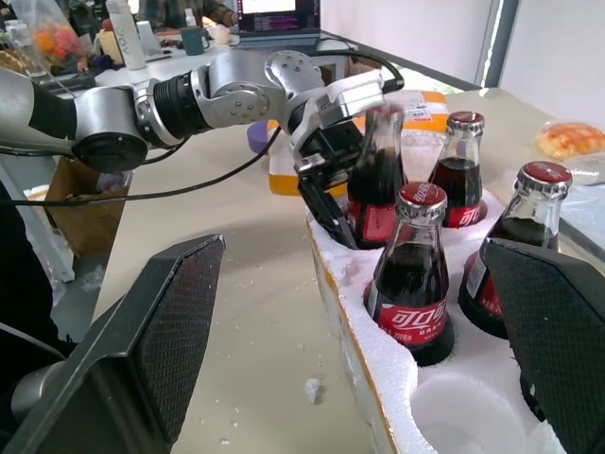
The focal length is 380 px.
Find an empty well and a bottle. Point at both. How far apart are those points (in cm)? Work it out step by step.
Empty well: at (462, 416), depth ≈ 21.0 cm
Bottle: at (410, 275), depth ≈ 22.5 cm
Gap across the image ≈ 8.2 cm
Depth gap = 22.5 − 21.0 = 1.5 cm
Straight-line distance = √(gap across the image² + depth gap²) = √(8.2² + 1.5²) = 8.3 cm
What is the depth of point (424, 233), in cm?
21.1
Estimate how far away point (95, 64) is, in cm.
130.7
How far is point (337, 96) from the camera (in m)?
0.28
